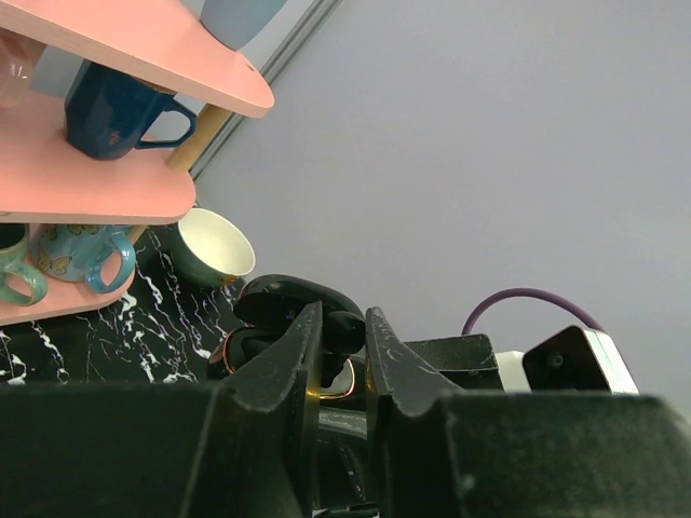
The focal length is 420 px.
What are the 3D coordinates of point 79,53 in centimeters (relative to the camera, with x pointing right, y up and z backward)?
(-17.6, 13.8, -27.3)

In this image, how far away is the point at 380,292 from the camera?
0.79 m

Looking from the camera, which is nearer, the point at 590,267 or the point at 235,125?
the point at 590,267

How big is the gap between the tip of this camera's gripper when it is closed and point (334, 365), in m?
0.02

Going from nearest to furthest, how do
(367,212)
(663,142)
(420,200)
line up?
(663,142), (420,200), (367,212)

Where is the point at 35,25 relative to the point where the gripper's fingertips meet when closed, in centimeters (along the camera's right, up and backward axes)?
(-18.1, 15.9, -9.6)

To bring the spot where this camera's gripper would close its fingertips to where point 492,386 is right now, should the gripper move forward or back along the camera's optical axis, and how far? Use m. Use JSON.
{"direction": "forward", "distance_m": 0.062}

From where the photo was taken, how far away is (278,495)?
0.07 m

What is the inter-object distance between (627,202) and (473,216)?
220 mm

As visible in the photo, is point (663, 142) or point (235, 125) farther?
point (235, 125)

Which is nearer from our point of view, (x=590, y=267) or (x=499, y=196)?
(x=590, y=267)

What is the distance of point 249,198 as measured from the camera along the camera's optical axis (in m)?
0.92

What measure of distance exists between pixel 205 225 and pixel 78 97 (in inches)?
14.77

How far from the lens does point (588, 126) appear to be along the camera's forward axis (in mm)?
621

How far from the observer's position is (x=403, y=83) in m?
0.75

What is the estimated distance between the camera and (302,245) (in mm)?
862

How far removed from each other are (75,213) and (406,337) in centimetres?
55.3

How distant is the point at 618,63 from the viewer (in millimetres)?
602

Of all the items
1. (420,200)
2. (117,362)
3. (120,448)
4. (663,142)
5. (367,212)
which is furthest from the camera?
(367,212)

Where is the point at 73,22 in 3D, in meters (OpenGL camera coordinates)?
(-0.175, 0.154, -0.266)

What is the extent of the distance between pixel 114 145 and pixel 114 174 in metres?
0.04

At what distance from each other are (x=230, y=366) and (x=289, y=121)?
0.80 meters

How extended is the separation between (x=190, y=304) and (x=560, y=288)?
23.31 inches

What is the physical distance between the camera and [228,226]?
0.80 m

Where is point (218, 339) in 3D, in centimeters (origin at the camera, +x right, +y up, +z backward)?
(-21.1, -12.5, -69.0)

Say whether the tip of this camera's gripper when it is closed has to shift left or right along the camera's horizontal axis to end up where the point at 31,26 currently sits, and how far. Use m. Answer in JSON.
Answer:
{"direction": "left", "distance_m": 0.183}

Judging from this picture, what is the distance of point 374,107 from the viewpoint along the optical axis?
78.0cm
